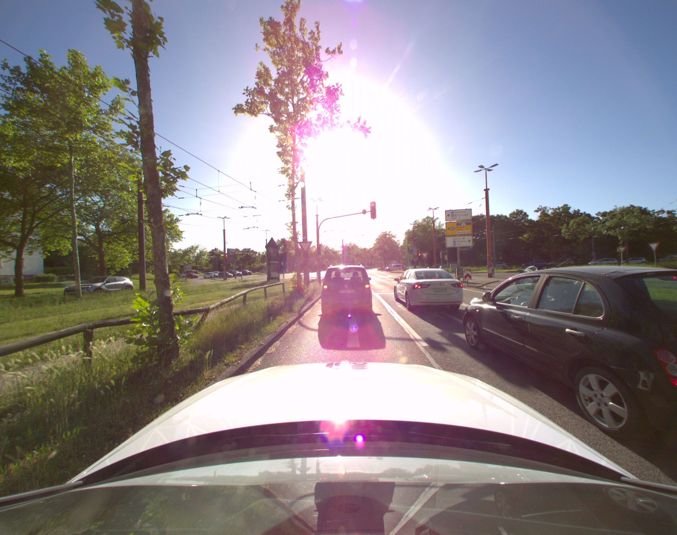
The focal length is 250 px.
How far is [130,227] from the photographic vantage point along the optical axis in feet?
91.9

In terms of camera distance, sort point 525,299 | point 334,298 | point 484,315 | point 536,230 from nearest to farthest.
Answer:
point 525,299
point 484,315
point 334,298
point 536,230

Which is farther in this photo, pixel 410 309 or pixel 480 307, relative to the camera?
pixel 410 309

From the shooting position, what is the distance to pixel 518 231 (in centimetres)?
5891

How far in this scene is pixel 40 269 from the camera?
39.9m

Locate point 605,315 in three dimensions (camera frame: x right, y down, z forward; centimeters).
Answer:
(249, 47, 240)

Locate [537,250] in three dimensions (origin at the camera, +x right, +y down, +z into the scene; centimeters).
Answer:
(4691, -364, 6115)

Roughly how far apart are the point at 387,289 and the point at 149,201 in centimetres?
1505

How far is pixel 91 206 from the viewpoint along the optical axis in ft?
77.5

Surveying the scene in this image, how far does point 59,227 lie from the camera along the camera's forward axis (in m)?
24.2

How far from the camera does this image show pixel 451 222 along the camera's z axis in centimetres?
2219

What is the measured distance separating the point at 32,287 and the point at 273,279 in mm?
27503

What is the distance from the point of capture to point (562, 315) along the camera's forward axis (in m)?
2.82

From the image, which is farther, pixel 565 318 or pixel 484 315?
pixel 484 315

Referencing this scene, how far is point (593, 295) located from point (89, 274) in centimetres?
5090

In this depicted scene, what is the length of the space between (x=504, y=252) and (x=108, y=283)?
75.3 m

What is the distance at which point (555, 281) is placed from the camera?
125 inches

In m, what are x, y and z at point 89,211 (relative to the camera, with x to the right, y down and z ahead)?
(-26.17, -5.50, 26.13)

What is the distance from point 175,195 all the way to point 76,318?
7428mm

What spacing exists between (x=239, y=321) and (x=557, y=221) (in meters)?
78.5

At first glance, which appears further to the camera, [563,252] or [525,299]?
[563,252]

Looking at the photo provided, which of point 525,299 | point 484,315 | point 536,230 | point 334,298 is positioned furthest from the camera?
point 536,230

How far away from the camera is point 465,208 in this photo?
21.9 m
